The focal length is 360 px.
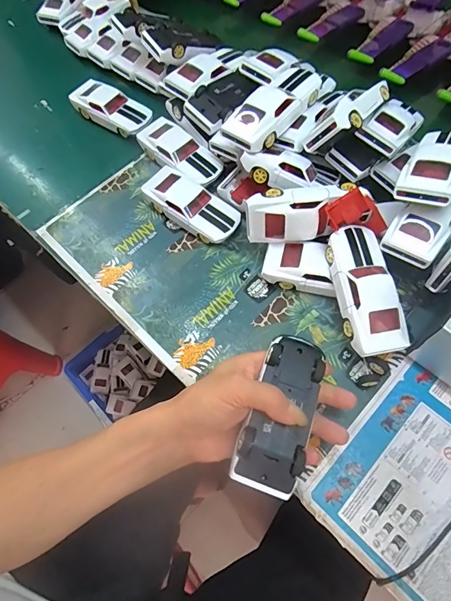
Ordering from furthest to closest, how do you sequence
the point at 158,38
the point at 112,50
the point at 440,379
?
the point at 112,50 > the point at 158,38 > the point at 440,379

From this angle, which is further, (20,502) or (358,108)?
(358,108)

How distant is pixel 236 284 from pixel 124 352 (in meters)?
0.741

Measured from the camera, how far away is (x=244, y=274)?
0.425 m

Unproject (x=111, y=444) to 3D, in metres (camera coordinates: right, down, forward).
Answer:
(-0.097, 0.123, 0.309)

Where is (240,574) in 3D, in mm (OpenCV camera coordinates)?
(20, 362, 479)

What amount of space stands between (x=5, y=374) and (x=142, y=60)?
84.0 cm

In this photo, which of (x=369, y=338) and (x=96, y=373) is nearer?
(x=369, y=338)

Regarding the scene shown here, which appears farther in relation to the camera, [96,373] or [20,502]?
[96,373]

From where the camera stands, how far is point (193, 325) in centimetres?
40.1

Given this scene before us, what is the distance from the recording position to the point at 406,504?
1.039 feet

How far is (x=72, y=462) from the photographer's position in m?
0.314

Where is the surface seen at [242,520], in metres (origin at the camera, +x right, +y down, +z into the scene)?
(0.042, 0.550, 0.906)

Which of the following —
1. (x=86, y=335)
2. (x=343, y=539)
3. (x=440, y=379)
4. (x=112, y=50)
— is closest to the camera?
(x=343, y=539)

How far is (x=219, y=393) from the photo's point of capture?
282 mm

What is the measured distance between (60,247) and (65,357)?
33.24 inches

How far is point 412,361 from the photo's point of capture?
0.369 metres

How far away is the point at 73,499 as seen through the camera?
1.012 ft

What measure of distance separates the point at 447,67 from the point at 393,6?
0.153 metres

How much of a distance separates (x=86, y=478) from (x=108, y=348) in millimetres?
862

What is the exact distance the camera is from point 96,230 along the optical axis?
46.6 cm

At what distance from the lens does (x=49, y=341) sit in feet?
4.228

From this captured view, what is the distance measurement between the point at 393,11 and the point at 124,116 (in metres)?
0.481
